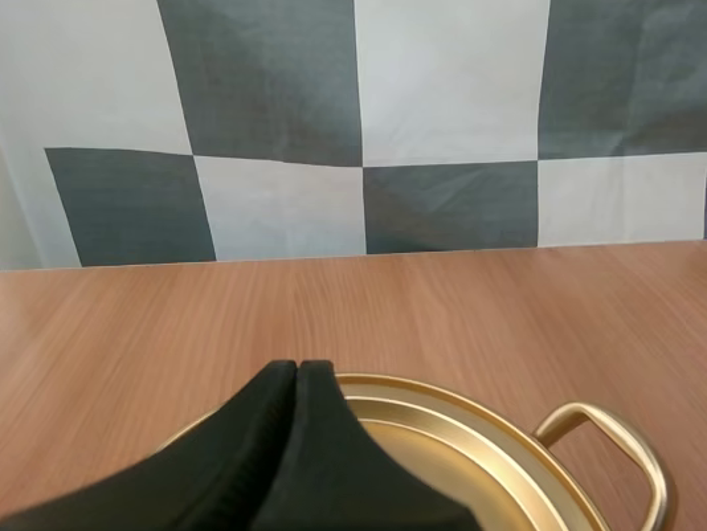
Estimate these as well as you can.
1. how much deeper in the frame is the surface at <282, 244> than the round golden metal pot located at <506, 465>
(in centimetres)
Approx. 31.9 cm
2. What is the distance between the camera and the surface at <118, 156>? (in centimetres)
Approx. 47.4 cm
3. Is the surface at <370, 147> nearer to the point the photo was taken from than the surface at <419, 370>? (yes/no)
No
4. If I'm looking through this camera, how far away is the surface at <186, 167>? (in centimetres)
Approx. 46.7 cm
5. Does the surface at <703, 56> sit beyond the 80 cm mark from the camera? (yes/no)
No
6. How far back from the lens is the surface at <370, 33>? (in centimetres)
Approx. 40.9 cm
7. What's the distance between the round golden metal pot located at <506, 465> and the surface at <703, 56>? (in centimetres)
Approx. 41.8 cm
